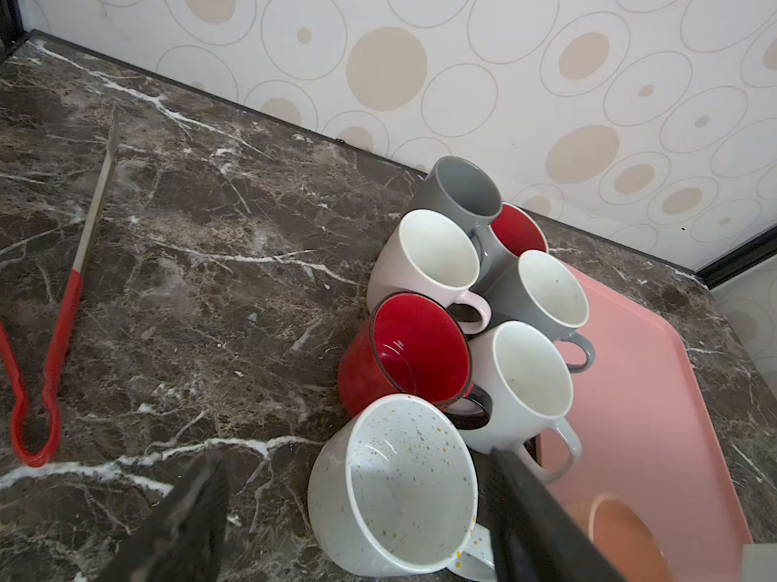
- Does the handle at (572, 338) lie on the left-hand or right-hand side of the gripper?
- right
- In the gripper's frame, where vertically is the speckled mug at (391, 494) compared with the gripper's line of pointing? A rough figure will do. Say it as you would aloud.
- down two hundred five millimetres
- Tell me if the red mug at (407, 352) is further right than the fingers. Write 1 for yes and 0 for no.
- 1
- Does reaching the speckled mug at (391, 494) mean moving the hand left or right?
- right
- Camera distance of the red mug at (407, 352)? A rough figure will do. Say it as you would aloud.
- three hundred seventy-five millimetres
